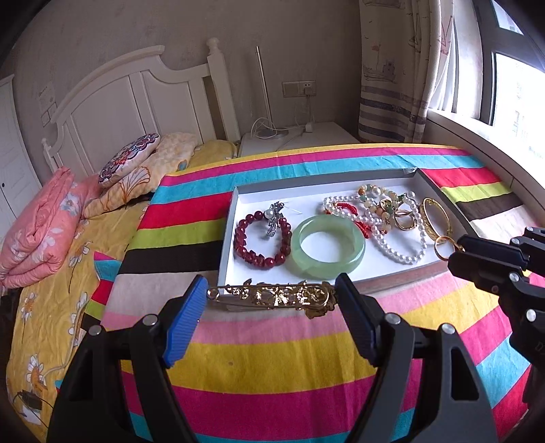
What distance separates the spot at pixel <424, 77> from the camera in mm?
It's 406 mm away.
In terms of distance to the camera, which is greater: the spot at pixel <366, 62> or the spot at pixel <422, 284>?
I think the spot at pixel <366, 62>.
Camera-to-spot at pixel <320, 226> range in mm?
Close to 236 mm.
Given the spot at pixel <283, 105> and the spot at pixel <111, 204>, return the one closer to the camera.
It looks like the spot at pixel <111, 204> is nearer.
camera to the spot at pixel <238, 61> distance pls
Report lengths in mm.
I'd estimate 797 mm.
